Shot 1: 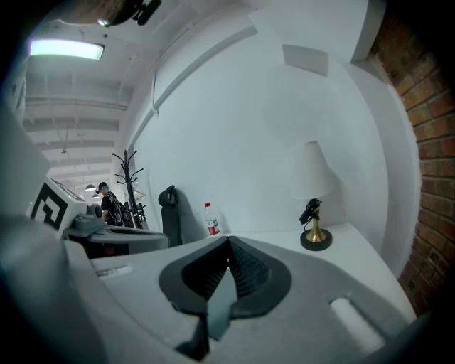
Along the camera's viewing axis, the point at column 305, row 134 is 41.1 cm out.
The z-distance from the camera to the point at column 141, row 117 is 122.4 cm.
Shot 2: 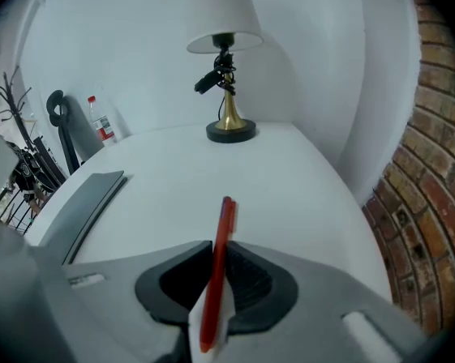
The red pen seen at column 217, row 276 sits 9.6 cm from the camera.
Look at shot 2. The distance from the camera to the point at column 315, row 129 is 36.1 cm.
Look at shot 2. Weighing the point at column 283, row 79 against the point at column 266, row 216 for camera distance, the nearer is the point at column 266, row 216.
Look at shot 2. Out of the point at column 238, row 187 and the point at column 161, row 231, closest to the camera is the point at column 161, row 231.
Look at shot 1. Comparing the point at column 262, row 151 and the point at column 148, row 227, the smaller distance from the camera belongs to the point at column 262, row 151.
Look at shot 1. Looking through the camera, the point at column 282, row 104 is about 44.1 cm away.
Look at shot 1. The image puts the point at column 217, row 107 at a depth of 63.0 cm.
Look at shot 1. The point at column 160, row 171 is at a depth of 105.9 cm.
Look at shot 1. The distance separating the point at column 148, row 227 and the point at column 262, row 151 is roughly 207.5 cm.
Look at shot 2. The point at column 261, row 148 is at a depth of 24.5 cm.
